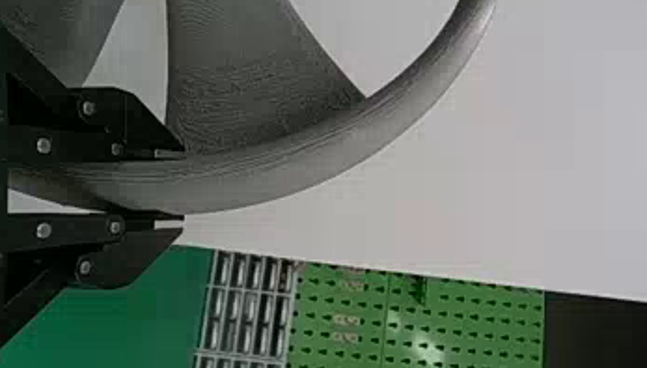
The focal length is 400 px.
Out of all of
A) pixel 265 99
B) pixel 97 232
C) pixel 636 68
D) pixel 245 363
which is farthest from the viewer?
pixel 245 363

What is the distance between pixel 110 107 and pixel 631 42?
0.49 meters

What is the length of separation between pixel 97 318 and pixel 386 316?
81.8 centimetres

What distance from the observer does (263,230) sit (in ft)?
1.20

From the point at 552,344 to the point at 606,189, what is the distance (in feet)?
3.43

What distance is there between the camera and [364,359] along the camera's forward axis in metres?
1.15

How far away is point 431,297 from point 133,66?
103.2 centimetres

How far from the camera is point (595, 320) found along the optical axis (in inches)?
47.40

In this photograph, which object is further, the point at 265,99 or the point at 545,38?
the point at 545,38

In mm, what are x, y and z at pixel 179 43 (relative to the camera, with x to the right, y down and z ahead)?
(-54, -53, 155)

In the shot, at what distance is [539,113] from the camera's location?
1.261ft

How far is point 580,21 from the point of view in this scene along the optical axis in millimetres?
402

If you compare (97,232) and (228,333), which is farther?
(228,333)

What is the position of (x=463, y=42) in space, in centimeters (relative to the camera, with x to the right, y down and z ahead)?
(5.0, -5.1, 14.2)

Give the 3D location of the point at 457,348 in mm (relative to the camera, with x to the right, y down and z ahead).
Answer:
(393, 481, 1147)

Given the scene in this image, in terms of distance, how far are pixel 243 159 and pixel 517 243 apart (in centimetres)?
32.2

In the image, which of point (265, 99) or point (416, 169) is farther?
point (416, 169)

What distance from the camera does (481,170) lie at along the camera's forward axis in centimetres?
37.4

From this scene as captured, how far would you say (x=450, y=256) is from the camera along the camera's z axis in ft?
1.18

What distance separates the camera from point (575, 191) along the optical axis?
37.2cm

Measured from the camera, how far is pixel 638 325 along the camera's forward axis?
3.948 ft

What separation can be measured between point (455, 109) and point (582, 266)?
189 millimetres

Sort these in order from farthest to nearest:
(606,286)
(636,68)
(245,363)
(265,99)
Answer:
1. (245,363)
2. (636,68)
3. (606,286)
4. (265,99)
